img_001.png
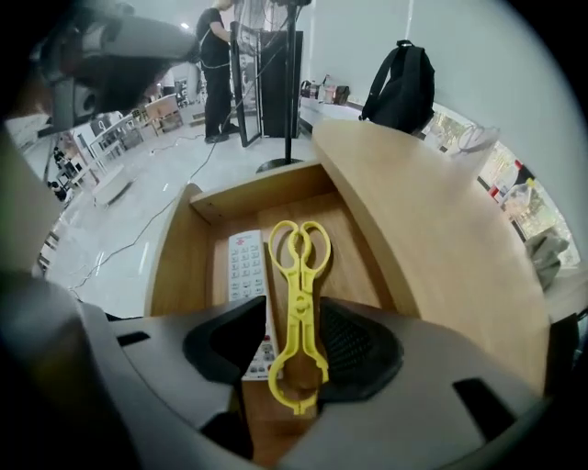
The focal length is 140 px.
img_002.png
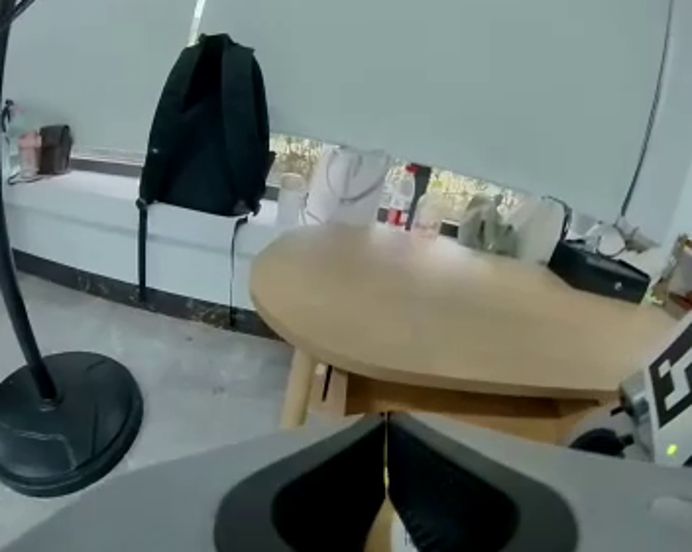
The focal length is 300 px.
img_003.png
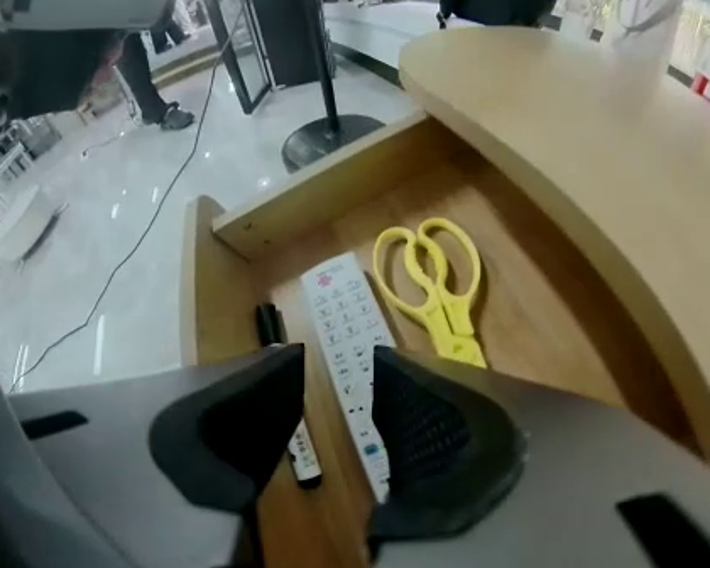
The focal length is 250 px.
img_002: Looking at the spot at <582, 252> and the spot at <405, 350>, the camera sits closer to the spot at <405, 350>.
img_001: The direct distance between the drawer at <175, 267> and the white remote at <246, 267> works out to 9.2 centimetres.
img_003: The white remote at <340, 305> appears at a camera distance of 19.7 centimetres.
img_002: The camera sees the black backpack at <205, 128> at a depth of 74.4 centimetres.
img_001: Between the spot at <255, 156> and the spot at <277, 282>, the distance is 120.3 centimetres.
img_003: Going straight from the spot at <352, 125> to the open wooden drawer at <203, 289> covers 90.0 centimetres.
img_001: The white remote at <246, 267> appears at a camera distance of 16.9 centimetres.
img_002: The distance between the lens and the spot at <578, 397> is 26.2 centimetres.
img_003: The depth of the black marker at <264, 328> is 21.7 centimetres.
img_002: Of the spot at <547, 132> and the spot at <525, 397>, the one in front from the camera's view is the spot at <525, 397>.
